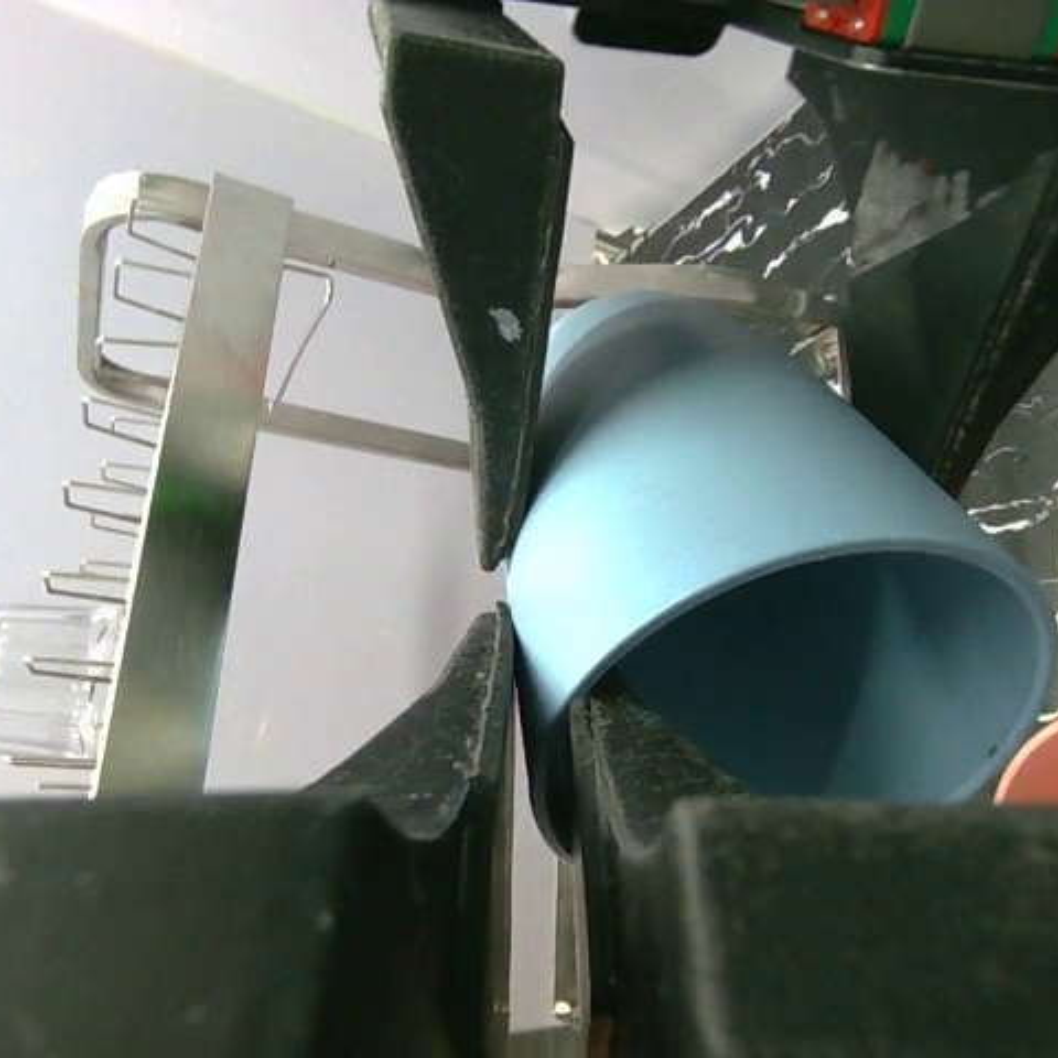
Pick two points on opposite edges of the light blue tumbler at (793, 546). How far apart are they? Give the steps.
Actual span ≈ 6.6 cm
Edges: (507, 583), (973, 524)
Span in pixels = √((973 − 507)² + (583 − 524)²) = 470 px
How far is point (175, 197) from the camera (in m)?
0.362
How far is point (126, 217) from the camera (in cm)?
36.4
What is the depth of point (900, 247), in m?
0.153
